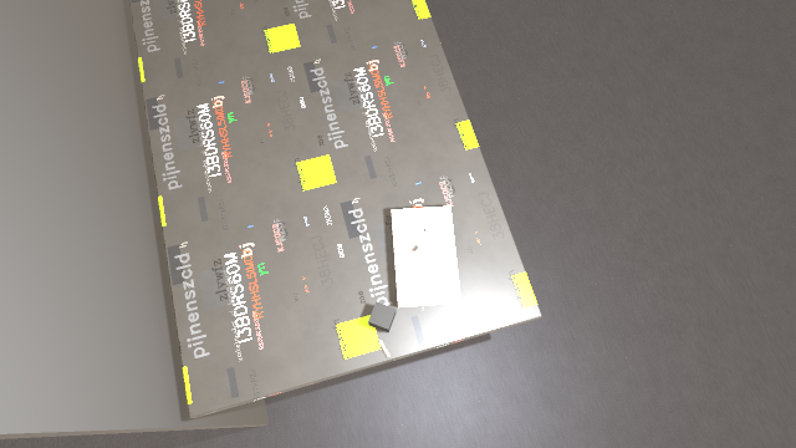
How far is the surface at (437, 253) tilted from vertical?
90°

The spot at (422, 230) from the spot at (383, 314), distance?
18 cm

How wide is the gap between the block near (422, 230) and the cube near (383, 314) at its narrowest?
1 cm

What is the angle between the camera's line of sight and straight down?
20°

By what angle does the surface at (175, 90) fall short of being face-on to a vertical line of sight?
0°

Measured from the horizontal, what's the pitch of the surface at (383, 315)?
0°

